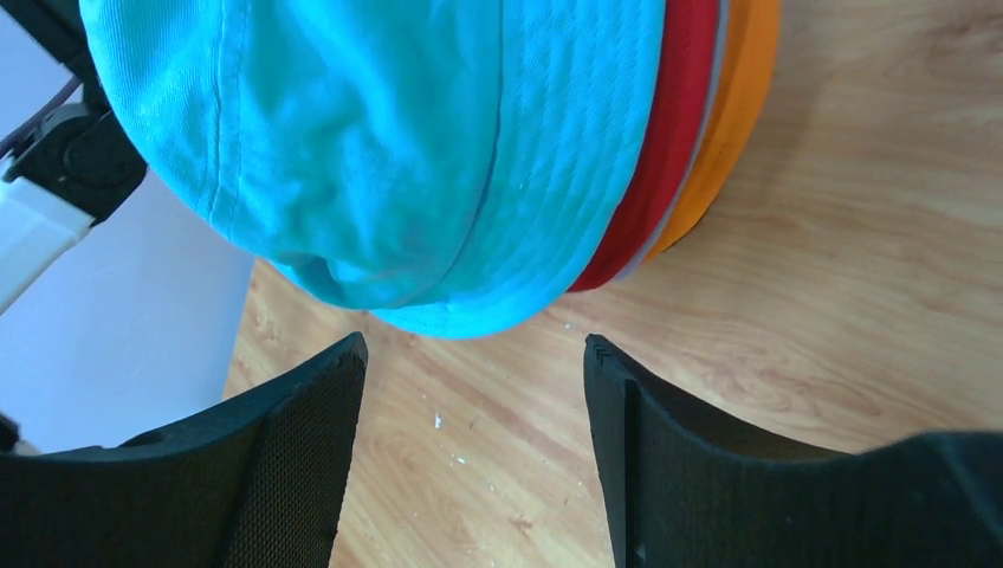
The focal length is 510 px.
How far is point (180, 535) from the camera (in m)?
0.061
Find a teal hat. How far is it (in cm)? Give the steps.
Location: (390, 153)
Edges: (153, 169), (688, 169)
Span in pixels = 688 - 153 = 535 px
Actual span ~ 17.1 cm
Distance = focal length * actual span / span in pixels = 510 * 17.1 / 535 = 16.3 cm
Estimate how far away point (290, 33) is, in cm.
13.4
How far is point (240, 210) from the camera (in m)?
0.157
